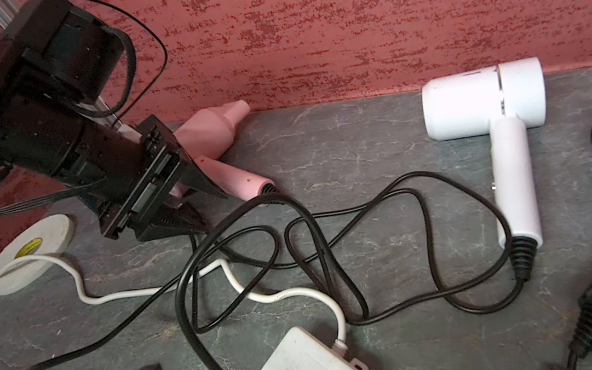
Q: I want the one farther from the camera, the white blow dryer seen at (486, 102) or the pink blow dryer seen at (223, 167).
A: the pink blow dryer
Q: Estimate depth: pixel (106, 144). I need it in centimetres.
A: 34.8 centimetres
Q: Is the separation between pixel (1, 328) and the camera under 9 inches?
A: no
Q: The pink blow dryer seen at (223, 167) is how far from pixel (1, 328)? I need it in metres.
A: 0.329 metres
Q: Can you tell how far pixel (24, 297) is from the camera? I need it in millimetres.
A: 543 millimetres
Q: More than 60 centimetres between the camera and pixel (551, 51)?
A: no
